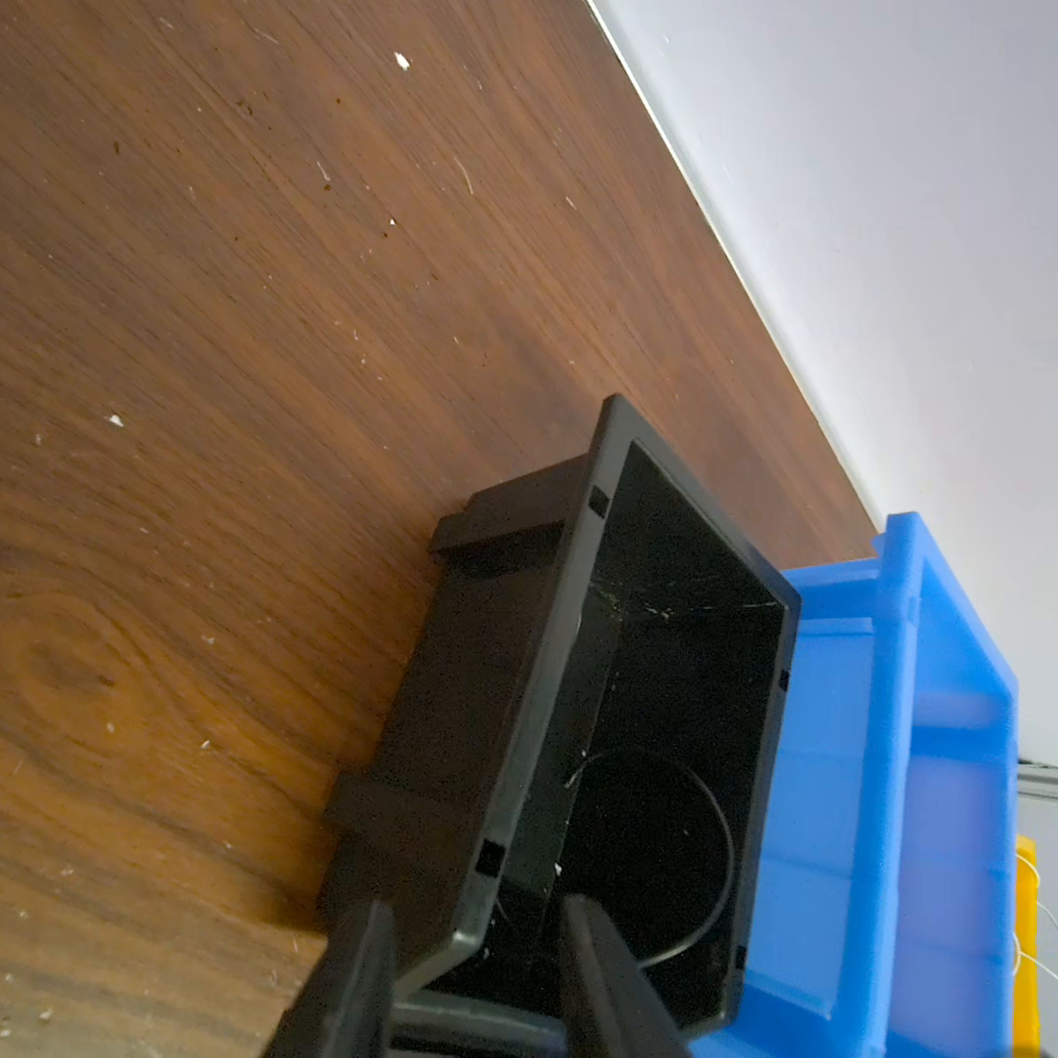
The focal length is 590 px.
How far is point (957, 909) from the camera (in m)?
0.268
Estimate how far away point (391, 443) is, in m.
0.220
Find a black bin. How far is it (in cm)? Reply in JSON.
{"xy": [582, 729], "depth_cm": 26.1}
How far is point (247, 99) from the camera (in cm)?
19.7
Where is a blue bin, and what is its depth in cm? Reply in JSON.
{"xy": [882, 927], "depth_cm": 17.6}
